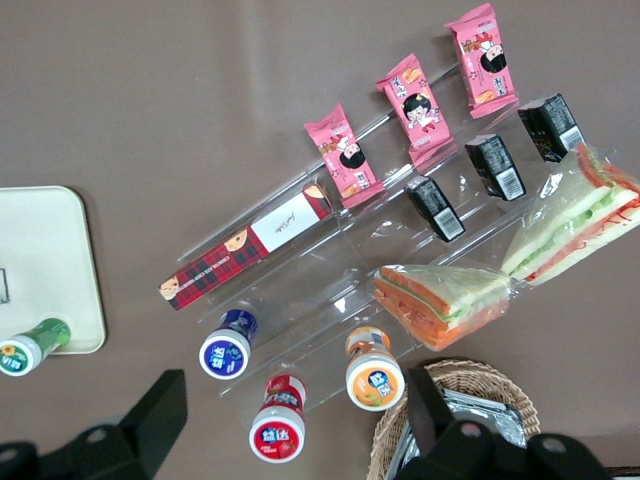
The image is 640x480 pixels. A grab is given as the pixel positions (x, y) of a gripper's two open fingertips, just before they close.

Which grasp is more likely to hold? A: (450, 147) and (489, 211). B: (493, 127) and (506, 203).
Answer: B

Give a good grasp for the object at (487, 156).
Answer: [[482, 128], [501, 204]]

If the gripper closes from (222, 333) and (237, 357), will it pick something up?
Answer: No

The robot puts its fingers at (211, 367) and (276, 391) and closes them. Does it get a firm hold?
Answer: No

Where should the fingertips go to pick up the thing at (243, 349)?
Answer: [[201, 331], [258, 360]]

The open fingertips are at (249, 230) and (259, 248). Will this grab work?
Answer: No

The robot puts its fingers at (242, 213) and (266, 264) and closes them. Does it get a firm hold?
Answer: Yes

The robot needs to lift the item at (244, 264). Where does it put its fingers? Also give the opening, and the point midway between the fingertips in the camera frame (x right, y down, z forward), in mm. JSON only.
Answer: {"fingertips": [[233, 222], [262, 264]], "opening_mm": 66, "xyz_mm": [-98, 5, 497]}

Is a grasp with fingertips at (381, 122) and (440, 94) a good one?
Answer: Yes

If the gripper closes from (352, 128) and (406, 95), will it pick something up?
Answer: No

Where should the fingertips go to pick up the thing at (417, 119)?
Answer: [[386, 128], [440, 96]]

